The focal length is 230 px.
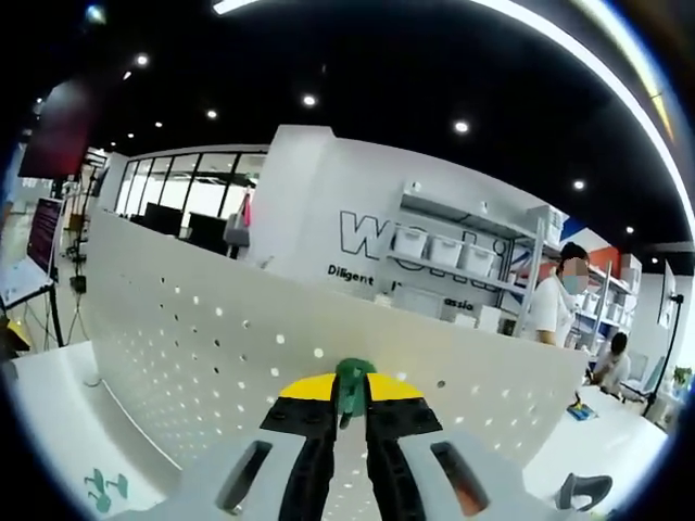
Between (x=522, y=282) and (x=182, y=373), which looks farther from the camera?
(x=522, y=282)

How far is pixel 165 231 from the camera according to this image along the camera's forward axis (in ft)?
6.903

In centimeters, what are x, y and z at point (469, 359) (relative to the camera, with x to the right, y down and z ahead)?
(7.2, 5.5, 11.8)

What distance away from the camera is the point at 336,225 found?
2.606 metres

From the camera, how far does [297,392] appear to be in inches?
3.30

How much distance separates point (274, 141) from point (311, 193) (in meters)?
0.910

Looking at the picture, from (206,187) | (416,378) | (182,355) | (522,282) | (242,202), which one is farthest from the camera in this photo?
(206,187)

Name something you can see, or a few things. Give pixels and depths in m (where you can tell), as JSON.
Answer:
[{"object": "mounting plate", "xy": [217, 326], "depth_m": 0.144}, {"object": "green hook assembly", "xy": [353, 384], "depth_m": 0.124}, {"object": "table", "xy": [65, 434]}]

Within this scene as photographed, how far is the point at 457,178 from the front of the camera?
7.947 ft

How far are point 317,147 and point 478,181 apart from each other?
199.5cm

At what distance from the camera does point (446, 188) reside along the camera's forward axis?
2441mm

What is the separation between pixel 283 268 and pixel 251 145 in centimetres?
243.0

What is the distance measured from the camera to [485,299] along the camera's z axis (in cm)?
234.6

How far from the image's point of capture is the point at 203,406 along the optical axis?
0.500 feet

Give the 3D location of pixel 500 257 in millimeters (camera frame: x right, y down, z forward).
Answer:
(1796, -129, 2355)

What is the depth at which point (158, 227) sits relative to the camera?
1.933 metres

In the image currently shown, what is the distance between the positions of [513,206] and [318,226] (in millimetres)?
2475

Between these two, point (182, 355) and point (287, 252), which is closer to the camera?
point (182, 355)
